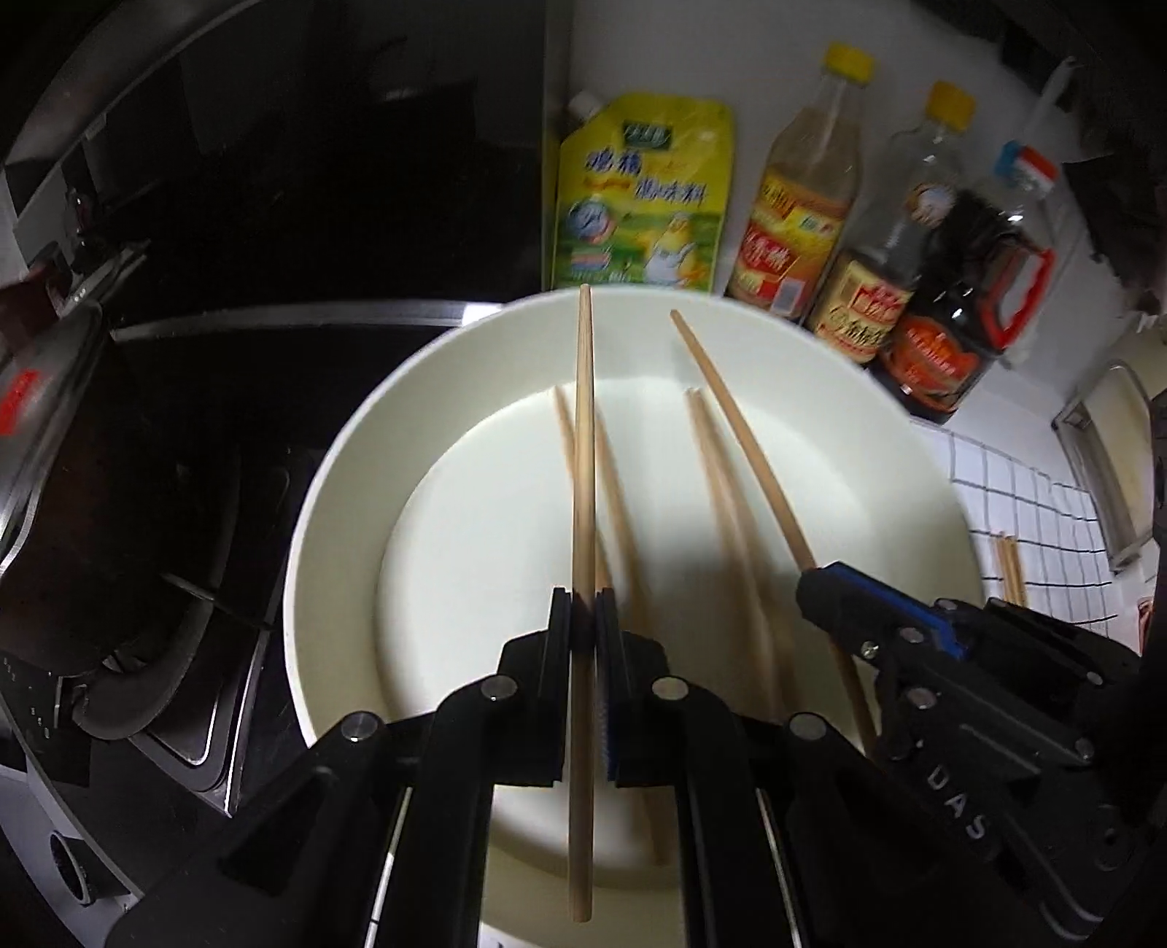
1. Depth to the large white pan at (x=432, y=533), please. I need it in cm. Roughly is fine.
20 cm
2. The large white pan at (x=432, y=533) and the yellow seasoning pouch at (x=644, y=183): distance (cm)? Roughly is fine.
28 cm
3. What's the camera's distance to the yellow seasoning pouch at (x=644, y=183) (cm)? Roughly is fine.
27 cm
